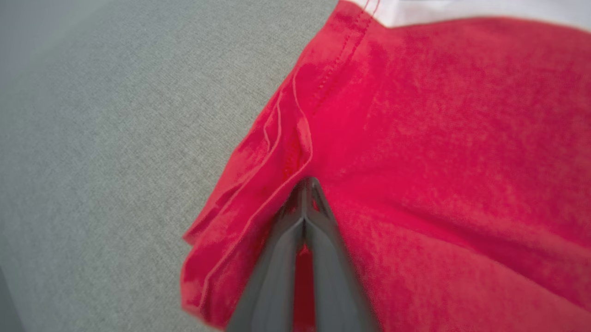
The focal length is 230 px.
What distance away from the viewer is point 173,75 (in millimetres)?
179

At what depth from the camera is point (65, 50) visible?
0.783ft

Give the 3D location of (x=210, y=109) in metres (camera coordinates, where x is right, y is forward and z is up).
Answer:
(-0.059, 0.157, 0.038)

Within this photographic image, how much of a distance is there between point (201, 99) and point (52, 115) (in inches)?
6.00

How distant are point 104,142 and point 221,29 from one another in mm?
131

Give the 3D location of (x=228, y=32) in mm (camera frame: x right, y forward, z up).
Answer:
(-56, 189, 111)

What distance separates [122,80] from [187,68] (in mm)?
63

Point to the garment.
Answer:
[438,162]

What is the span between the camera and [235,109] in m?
0.15

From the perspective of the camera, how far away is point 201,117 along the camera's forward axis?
155 millimetres

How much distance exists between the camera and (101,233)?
139 mm

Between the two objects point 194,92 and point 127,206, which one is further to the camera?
point 194,92

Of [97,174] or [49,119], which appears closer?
[97,174]

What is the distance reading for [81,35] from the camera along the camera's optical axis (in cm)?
24.7

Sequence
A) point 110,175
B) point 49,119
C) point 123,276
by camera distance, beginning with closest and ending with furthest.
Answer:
point 123,276 < point 110,175 < point 49,119

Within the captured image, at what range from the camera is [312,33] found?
0.17 m

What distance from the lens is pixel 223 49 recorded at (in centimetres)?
18.1

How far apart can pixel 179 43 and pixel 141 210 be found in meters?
0.15
